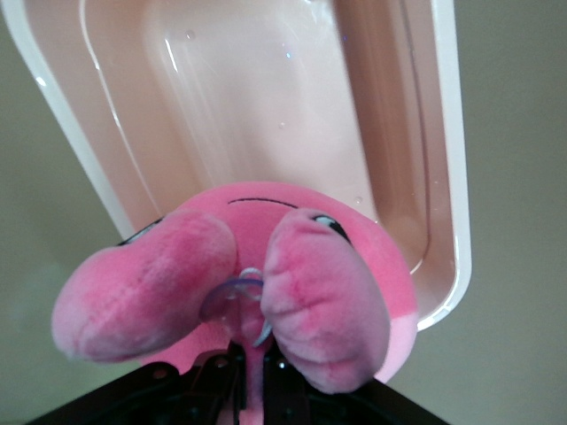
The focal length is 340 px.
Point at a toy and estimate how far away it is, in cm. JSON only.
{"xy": [337, 309], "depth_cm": 9.6}
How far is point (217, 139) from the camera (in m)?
0.352
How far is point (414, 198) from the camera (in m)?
0.306
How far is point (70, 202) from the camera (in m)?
0.391
